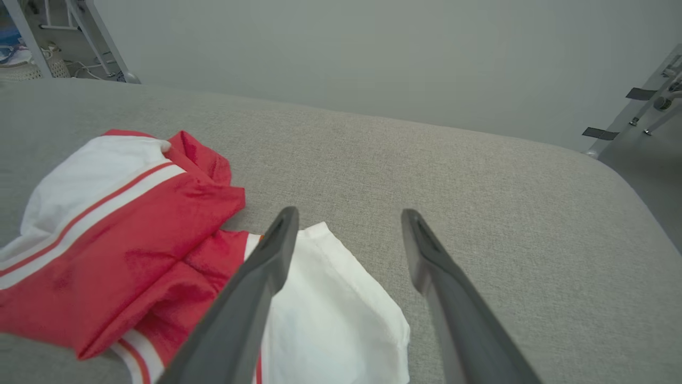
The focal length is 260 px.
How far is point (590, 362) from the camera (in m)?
0.175
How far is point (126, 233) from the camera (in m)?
0.162
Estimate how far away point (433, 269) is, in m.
0.077
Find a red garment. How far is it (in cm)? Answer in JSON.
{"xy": [121, 263], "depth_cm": 15.2}
